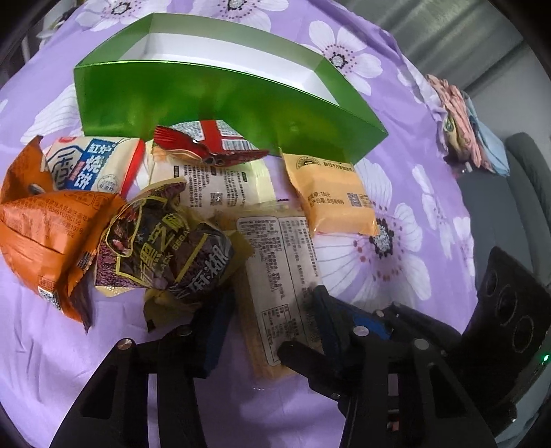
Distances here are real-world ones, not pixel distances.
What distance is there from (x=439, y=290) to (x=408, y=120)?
47.5 centimetres

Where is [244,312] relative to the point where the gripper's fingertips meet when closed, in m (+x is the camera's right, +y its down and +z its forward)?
(-0.015, 0.005, -0.026)

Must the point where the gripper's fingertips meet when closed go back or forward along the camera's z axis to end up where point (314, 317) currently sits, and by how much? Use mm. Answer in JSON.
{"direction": "back", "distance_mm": 25}

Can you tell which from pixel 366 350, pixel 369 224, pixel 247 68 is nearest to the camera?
pixel 366 350

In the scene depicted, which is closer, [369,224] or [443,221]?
[369,224]

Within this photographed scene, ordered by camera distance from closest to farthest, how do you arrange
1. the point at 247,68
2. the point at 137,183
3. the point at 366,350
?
the point at 366,350 → the point at 137,183 → the point at 247,68

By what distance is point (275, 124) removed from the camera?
15.0 centimetres

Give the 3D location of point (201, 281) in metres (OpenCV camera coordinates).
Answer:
(-0.027, 0.017, 0.076)

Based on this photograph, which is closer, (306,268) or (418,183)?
(306,268)

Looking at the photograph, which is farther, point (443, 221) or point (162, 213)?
point (443, 221)

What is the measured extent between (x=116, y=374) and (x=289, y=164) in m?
0.172

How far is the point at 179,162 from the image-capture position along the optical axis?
0.391ft

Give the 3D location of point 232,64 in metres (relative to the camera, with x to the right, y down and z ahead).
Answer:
(-0.061, -0.252, 0.235)

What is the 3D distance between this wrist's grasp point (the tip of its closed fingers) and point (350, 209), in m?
0.088

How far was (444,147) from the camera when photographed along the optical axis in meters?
0.552

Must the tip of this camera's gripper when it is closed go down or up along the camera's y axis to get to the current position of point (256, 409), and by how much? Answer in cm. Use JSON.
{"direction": "down", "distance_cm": 6.8}

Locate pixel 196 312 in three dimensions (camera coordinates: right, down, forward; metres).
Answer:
(-0.035, 0.035, 0.087)

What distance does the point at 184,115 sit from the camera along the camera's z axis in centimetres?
12.2

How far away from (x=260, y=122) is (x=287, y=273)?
112mm

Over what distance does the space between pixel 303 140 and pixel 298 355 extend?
6.43 inches

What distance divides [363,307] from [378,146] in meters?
0.287

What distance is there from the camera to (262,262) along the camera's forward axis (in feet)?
0.367

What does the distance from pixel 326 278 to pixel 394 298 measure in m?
0.094

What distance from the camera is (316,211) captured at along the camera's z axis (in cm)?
14.8

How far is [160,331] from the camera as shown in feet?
0.304

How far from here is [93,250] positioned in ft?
0.237

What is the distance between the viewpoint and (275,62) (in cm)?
24.5
